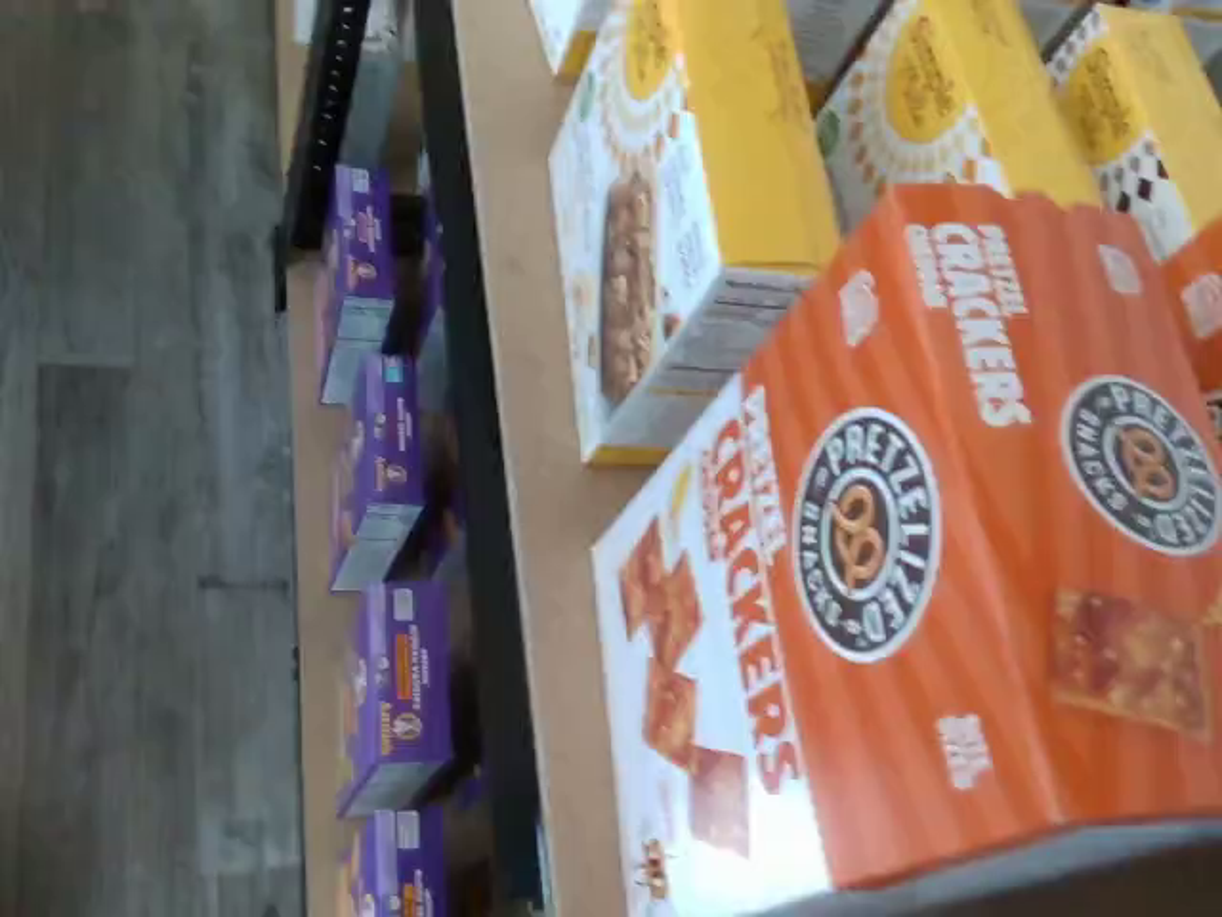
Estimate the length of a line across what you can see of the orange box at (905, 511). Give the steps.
Real span: about 14.0 cm
Edges: (876, 208), (940, 864)
Apparent span = sqrt((940 - 876)^2 + (864 - 208)^2) = 659 px
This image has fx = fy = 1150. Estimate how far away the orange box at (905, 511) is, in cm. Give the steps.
Depth = focal length * real span / apparent span = 1150 * 14.0 / 659 = 24.4 cm
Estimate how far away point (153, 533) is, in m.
1.104
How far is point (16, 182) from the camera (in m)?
1.227
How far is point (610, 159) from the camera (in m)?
0.428
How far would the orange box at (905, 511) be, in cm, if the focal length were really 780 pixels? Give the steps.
Depth = focal length * real span / apparent span = 780 * 14.0 / 659 = 16.6 cm
